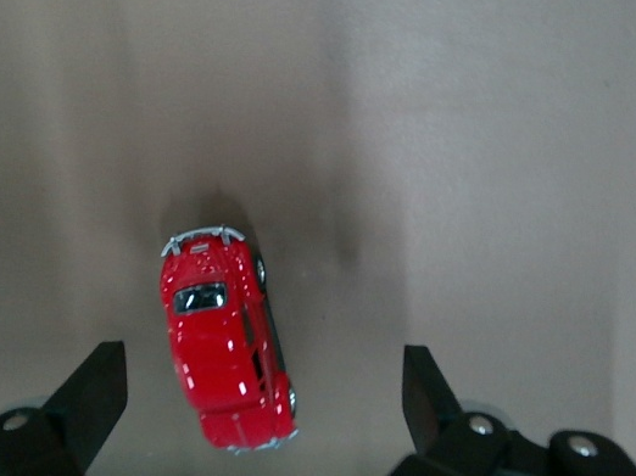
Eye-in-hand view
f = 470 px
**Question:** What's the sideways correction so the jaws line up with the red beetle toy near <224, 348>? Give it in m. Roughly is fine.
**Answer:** 0.02 meters to the left.

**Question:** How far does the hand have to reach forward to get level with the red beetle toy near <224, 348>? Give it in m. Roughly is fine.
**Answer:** 0.03 meters.

